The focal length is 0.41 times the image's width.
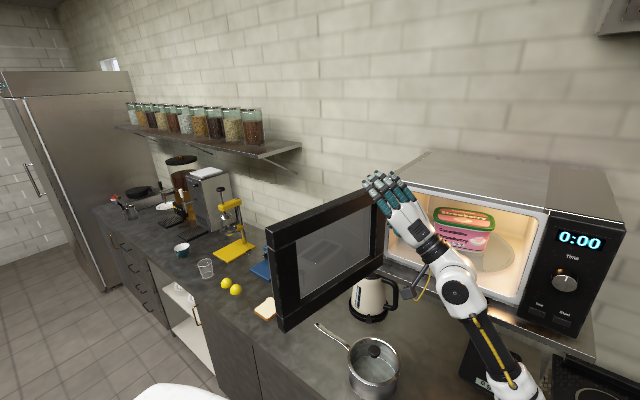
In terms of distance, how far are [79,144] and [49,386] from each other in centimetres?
181.2

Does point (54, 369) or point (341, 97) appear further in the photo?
point (54, 369)

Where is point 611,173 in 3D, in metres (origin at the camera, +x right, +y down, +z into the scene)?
(0.813, -0.074, 0.773)

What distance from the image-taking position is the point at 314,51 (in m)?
1.231

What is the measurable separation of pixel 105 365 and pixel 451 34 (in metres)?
2.896

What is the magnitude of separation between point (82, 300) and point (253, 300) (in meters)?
2.417

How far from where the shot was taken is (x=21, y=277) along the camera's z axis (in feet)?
9.948

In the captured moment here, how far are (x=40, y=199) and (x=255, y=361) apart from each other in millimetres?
3852

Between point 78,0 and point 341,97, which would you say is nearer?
point 341,97

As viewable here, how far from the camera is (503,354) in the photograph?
47.9cm

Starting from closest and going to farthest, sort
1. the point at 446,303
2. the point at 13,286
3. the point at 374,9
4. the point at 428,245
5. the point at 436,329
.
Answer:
1. the point at 446,303
2. the point at 428,245
3. the point at 374,9
4. the point at 436,329
5. the point at 13,286

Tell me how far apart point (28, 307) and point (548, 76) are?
13.409 ft

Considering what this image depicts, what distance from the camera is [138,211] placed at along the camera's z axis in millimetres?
2347

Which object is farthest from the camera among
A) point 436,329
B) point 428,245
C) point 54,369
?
point 54,369

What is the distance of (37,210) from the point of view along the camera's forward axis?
338.6cm

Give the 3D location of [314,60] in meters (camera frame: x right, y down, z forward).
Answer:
(-0.025, -0.627, 1.246)

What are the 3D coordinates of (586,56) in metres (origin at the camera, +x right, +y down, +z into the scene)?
(0.700, -0.377, 0.728)

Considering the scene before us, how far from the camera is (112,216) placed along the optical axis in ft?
7.464

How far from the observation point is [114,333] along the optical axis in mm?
2300

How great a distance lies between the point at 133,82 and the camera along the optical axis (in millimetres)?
2495

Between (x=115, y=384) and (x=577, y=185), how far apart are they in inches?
106.88

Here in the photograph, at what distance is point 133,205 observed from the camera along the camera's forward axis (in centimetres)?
222.4

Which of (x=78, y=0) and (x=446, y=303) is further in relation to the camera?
(x=78, y=0)
